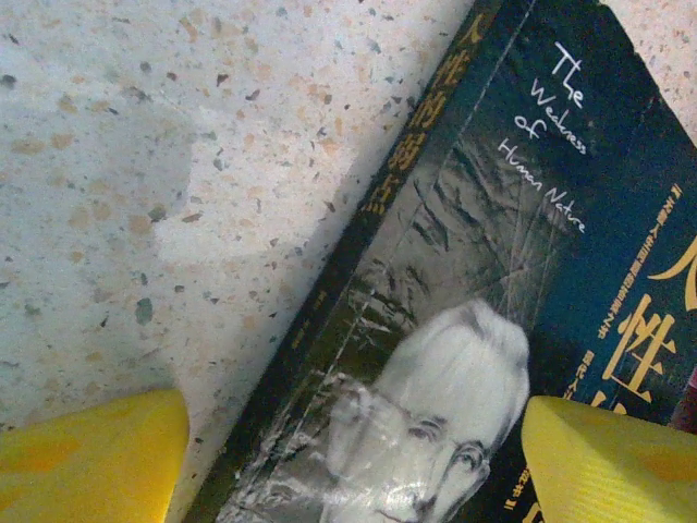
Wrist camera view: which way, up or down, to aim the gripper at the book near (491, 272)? Up.
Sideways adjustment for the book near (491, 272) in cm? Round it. Right: 4 cm.
